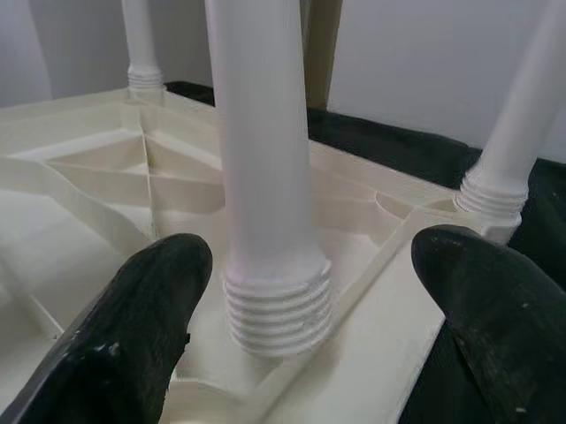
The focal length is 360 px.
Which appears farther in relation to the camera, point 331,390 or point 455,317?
point 331,390

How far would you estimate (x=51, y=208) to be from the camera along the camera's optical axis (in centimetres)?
25.7

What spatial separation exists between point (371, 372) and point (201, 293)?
0.089 m

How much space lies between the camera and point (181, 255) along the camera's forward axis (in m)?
0.085

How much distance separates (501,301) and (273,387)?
0.300 feet

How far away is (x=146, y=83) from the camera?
42.2 cm

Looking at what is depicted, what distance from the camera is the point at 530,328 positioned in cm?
6.2

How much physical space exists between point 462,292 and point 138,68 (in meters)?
0.436

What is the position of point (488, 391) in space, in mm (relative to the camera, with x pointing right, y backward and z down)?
(40, -68, 35)

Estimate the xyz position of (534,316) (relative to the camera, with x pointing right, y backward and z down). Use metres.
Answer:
(0.044, -0.062, 0.019)

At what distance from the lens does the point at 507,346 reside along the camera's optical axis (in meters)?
0.065

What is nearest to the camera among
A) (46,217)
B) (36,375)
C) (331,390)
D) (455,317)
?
(36,375)

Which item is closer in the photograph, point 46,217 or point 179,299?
point 179,299

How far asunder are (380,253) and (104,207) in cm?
16.4

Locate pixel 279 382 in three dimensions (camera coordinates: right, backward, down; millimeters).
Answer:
(-1, -132, 65)

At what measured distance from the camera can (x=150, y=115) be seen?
40.9 cm

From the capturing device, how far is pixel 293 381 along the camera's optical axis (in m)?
0.134

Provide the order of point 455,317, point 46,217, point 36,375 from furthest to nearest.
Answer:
point 46,217, point 455,317, point 36,375

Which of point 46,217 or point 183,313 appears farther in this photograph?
point 46,217

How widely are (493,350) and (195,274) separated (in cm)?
6.5

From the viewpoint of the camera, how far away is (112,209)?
0.208 metres

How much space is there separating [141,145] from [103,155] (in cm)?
4.4

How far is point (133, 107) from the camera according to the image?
40.3 centimetres
